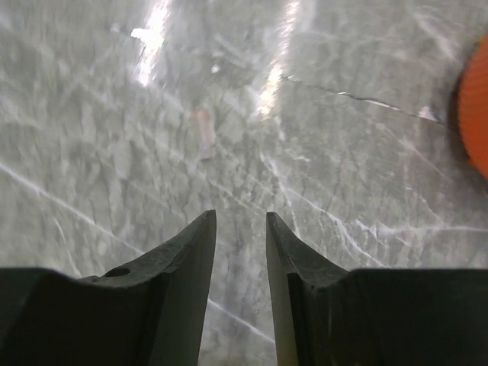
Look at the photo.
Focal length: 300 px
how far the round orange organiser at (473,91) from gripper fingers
17.5 centimetres
